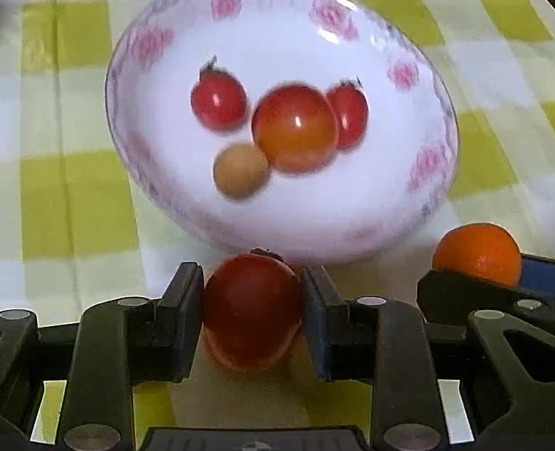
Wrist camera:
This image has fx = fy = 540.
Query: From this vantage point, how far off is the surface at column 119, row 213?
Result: 24.7 centimeters or so.
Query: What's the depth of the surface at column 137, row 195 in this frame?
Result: The surface at column 137, row 195 sits about 25.3 centimeters away.
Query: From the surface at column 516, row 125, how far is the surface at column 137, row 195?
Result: 24.2 centimeters
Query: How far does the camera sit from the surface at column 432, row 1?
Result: Somewhere near 36.3 centimeters.
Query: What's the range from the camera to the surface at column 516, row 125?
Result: Somewhere near 32.9 centimeters.
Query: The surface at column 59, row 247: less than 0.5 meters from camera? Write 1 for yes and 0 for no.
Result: 1
